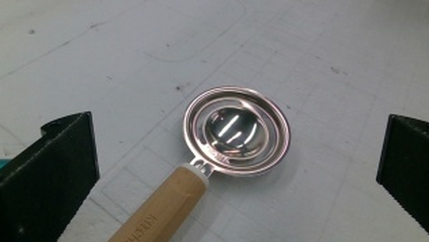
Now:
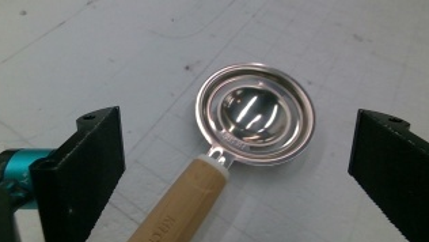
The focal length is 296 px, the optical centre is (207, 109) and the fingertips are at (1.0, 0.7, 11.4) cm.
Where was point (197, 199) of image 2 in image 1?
[178, 201]
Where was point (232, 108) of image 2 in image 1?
[216, 124]
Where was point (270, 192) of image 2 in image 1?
[246, 202]
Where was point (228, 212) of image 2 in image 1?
[206, 218]
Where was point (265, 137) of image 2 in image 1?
[244, 152]
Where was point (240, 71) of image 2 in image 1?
[226, 93]
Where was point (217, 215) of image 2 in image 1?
[196, 220]
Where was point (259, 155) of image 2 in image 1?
[238, 167]
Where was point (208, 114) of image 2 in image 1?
[193, 129]
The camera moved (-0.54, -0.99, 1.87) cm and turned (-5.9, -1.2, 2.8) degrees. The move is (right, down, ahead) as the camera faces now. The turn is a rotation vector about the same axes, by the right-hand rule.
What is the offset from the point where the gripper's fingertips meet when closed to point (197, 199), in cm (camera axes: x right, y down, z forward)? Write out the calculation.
In image 1: (178, 201)
Lens distortion: small
Corrected for the turn = (178, 201) rotated by (5.9, 1.2, -2.8) degrees = (189, 169)
Disparity in y = 169 - 199 = -30 px
Pixels from centre = 169 - 109 = 60 px
Depth = (focal length * move down - pixels from centre * move ahead) / disparity = (296 * (-0.99) - 60 * 1.87) / (-30) = (-293.04 - 112.2) / (-30) = -405.24 / (-30) = 13.5 cm
Right of the camera = (x - centre x) * depth / focal length = (197 - 207) * 13.5 / 296 = -0.5 cm
Down from the camera = (y - centre y) * depth / focal length = (199 - 109) * 13.5 / 296 = 4.1 cm
From the fingertips = (right, down, depth) - fingertips = (-0.5, 4.1, 13.5) - (1.0, 0.7, 11.4) = (-1.5, 3.4, 2.1) cm
Would closing now pinch that exact spot? no
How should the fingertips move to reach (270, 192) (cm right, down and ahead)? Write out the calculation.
In image 1: (246, 202)
Lens distortion: small
Corrected for the turn = (246, 202) rotated by (5.9, 1.2, -2.8) degrees = (255, 168)
Disparity in y = 168 - 192 = -24 px
Pixels from centre = 168 - 109 = 59 px
Depth = (focal length * move down - pixels from centre * move ahead) / disparity = (296 * (-0.99) - 59 * 1.87) / (-24) = (-293.04 - 110.33) / (-24) = -403.37 / (-24) = 16.8 cm
Right of the camera = (x - centre x) * depth / focal length = (270 - 207) * 16.8 / 296 = 3.6 cm
Down from the camera = (y - centre y) * depth / focal length = (192 - 109) * 16.8 / 296 = 4.7 cm
From the fingertips = (right, down, depth) - fingertips = (3.6, 4.7, 16.8) - (1.0, 0.7, 11.4) = (2.6, 4.0, 5.4) cm
Would closing now pinch that exact spot? no
